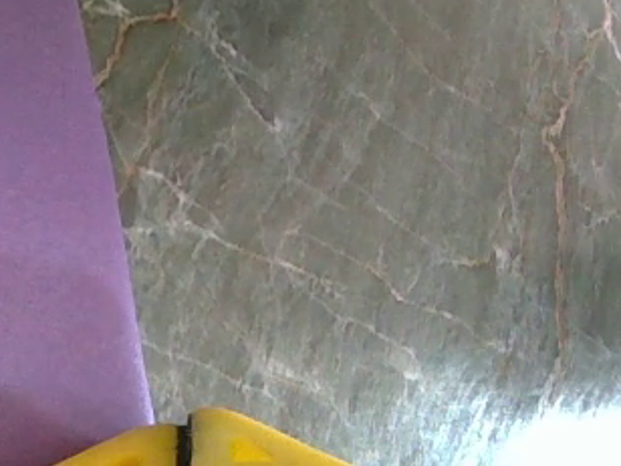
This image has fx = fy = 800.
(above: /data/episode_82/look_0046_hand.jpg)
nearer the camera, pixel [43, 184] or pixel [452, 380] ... pixel [43, 184]
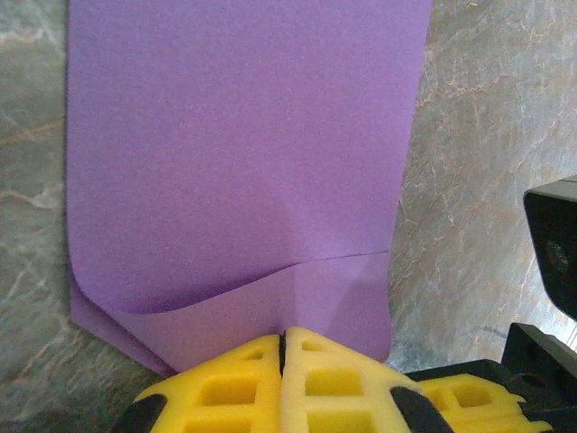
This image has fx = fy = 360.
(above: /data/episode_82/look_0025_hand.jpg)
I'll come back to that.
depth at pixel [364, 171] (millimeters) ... 108
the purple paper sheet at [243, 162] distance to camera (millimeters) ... 79
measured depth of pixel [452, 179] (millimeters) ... 150
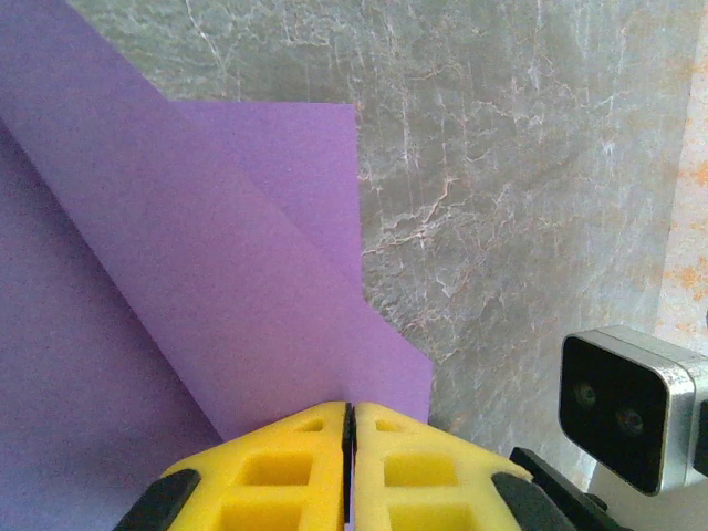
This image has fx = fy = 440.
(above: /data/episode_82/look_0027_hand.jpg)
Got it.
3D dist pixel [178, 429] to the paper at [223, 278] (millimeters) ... 29
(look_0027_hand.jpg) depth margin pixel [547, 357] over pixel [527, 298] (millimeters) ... 34
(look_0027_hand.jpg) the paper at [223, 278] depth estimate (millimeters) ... 79
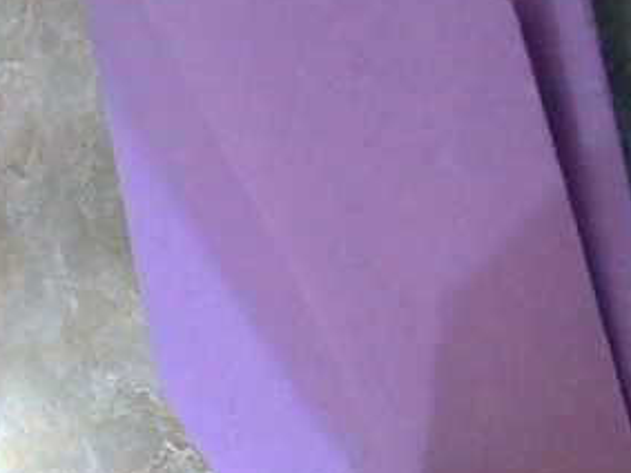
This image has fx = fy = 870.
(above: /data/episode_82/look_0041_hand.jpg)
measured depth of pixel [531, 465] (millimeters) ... 74
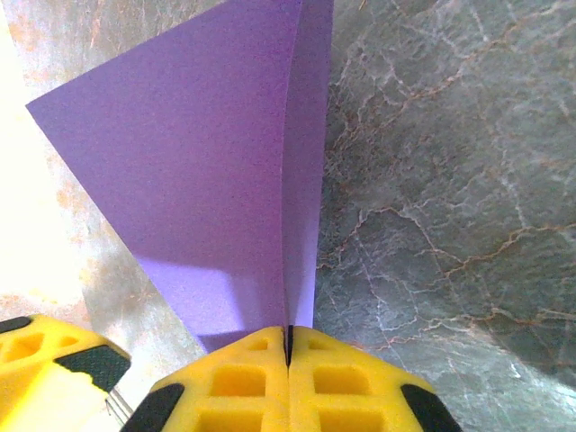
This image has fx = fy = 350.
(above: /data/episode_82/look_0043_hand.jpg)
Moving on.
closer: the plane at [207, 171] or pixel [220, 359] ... pixel [220, 359]
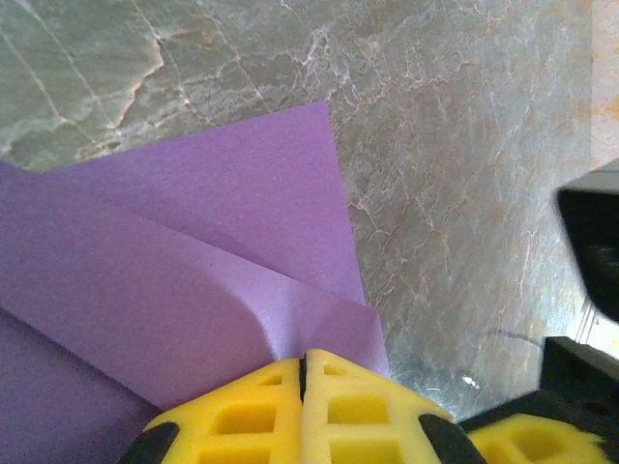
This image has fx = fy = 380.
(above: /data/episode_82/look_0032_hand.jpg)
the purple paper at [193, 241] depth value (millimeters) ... 75
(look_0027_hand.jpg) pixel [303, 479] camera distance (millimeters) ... 72
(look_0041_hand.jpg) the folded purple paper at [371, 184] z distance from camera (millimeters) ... 82
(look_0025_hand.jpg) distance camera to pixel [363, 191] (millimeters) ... 109
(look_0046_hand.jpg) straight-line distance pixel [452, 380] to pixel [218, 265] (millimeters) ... 54
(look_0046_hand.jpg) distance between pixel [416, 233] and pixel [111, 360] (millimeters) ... 65
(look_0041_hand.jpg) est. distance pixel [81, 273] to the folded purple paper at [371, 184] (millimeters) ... 100
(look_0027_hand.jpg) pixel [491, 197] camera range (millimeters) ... 175
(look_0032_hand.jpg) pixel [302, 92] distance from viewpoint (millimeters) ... 97
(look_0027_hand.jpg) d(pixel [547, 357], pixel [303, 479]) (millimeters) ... 218
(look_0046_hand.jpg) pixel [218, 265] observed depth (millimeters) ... 109
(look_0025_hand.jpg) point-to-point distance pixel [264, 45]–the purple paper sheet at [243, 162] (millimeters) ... 26
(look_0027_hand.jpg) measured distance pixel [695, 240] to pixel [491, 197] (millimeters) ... 583
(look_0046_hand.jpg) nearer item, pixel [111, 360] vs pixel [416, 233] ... pixel [111, 360]
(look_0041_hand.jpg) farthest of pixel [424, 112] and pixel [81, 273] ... pixel [81, 273]
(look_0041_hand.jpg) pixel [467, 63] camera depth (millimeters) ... 68
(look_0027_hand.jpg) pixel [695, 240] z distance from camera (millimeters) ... 586
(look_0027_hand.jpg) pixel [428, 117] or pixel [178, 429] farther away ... pixel [428, 117]
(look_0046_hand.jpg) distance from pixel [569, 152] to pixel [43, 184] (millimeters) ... 130
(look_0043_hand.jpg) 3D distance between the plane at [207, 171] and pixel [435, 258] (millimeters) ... 66
